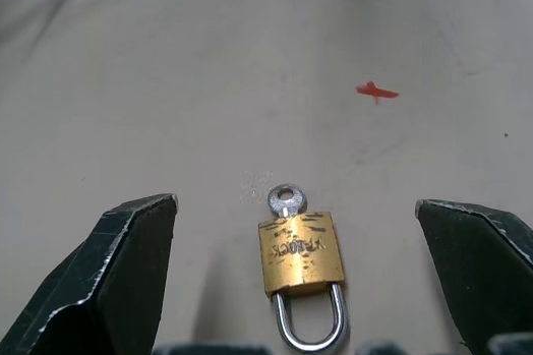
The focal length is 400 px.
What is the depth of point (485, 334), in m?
0.077
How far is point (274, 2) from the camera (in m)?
0.193
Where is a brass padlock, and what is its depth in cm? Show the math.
Location: (300, 255)
Opposite edges: (264, 272), (341, 264)
Size in pixels = √((341 − 264)² + (272 − 264)²) = 77 px
True size ≈ 2.2 cm
Depth = focal length × true size ÷ size in pixels = 400 × 2.2 ÷ 77 = 11.4 cm
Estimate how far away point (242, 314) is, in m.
0.116
